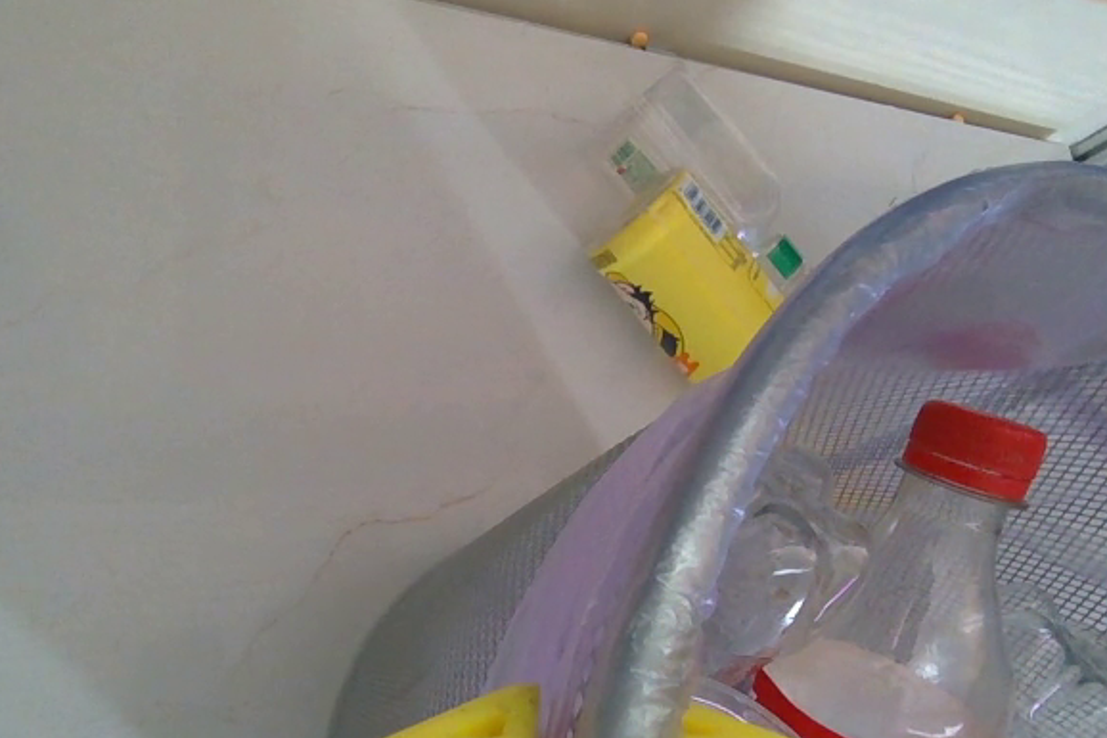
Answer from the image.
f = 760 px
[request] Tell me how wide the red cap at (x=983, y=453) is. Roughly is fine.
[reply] approx. 2 cm
